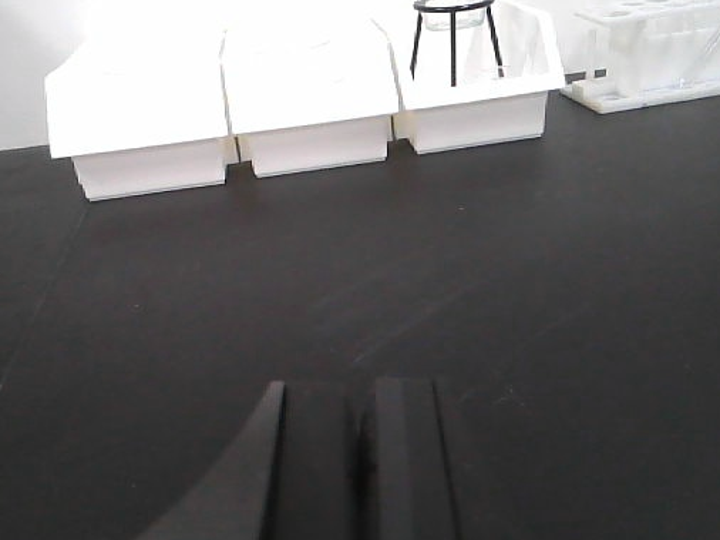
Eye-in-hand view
In this image, the depth of the spot at (292, 287) is roughly 48.4 centimetres.
As far as I can tell, the white test-tube rack near (675, 60) is 74.3 centimetres from the camera.
In the comparison between the spot at (471, 193) and the countertop near (632, 311), the closer to the camera is the countertop near (632, 311).
